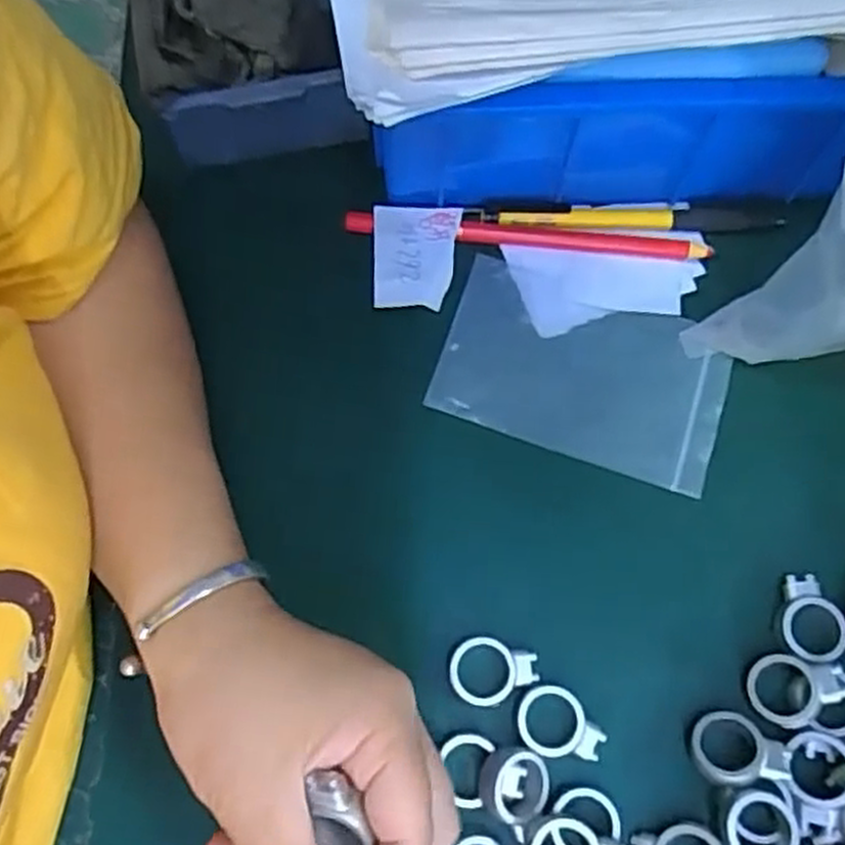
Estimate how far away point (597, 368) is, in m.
0.348
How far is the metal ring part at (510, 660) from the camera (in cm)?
30.6
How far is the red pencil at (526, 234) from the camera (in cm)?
37.0
